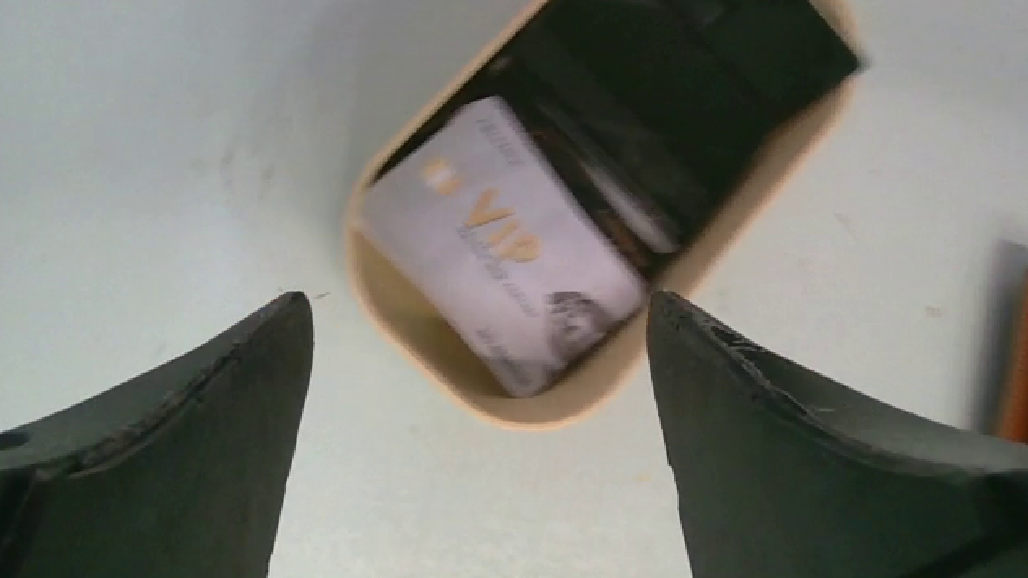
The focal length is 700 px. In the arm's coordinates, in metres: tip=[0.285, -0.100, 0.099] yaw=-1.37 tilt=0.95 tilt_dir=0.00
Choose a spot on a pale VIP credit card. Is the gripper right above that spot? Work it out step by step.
Pale VIP credit card: at (475, 221)
Going straight down, the gripper lands at: (418, 288)
Error right in the picture ≈ 0.018 m
Error up in the picture ≈ 0.021 m
Picture right, in the arm's axes = (cos(yaw), sin(yaw)) = (cos(-1.37), sin(-1.37)) = (0.199, -0.980)
Picture up, in the arm's axes = (-sin(yaw), cos(yaw)) = (0.980, 0.199)
Move = error right × picture right + error up × picture up = 0.018 × (0.199, -0.980) + 0.021 × (0.980, 0.199) = (0.024, -0.013) m
Target = tip + move = (0.285, -0.100) + (0.024, -0.013) = (0.309, -0.113) m
Length of the move = √(0.024² + (-0.013)²) = 0.027 m
Lined up (within 0.02 m)? 0.027 ≥ 0.02, so no
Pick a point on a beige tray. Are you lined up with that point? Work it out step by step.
Beige tray: at (622, 354)
Going straight down, the gripper lands at: (418, 288)
Error right in the picture ≈ 0.063 m
Error up in the picture ≈ -0.022 m
Picture right, in the arm's axes = (cos(yaw), sin(yaw)) = (cos(-1.37), sin(-1.37)) = (0.199, -0.980)
Picture up, in the arm's axes = (-sin(yaw), cos(yaw)) = (0.980, 0.199)
Move = error right × picture right + error up × picture up = 0.063 × (0.199, -0.980) + (-0.022) × (0.980, 0.199) = (-0.009, -0.066) m
Target = tip + move = (0.285, -0.100) + (-0.009, -0.066) = (0.276, -0.166) m
Length of the move = √((-0.009)² + (-0.066)²) = 0.067 m
Lined up (within 0.02 m)? 0.067 ≥ 0.02, so no
